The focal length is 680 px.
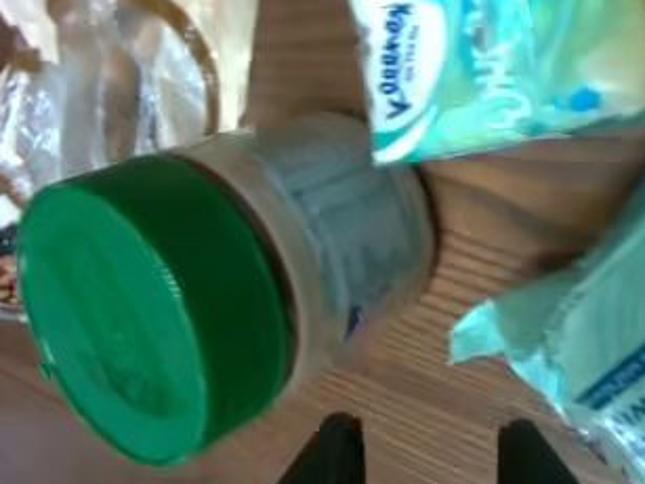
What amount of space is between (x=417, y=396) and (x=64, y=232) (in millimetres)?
120

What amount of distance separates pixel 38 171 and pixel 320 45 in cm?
14.7

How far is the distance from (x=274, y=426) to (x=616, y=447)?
0.553 feet

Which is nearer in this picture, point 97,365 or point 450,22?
point 450,22

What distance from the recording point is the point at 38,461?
1.485 ft

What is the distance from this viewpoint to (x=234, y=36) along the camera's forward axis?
0.22 m

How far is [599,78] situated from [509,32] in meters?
0.02

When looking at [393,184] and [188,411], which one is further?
[393,184]

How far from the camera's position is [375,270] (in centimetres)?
17.2

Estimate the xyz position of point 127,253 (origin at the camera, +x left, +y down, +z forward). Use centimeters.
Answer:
(3.7, 0.2, 14.3)

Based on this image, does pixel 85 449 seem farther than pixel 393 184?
Yes

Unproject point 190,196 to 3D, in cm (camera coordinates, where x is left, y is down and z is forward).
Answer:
(2.6, -1.0, 14.8)

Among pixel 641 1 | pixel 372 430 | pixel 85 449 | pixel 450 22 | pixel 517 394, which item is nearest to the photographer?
pixel 641 1

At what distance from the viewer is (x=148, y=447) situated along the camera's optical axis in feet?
0.54

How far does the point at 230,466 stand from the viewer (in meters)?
0.31

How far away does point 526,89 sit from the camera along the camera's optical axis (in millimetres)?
128

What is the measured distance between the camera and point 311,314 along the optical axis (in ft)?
0.51

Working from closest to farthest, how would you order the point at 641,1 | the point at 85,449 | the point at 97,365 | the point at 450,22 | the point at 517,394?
the point at 641,1
the point at 450,22
the point at 97,365
the point at 517,394
the point at 85,449

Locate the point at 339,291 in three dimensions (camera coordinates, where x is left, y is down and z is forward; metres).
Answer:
(-0.005, 0.011, 0.162)

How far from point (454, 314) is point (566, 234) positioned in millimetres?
47

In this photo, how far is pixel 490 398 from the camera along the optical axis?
20.3 centimetres

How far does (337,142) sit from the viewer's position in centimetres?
17.9
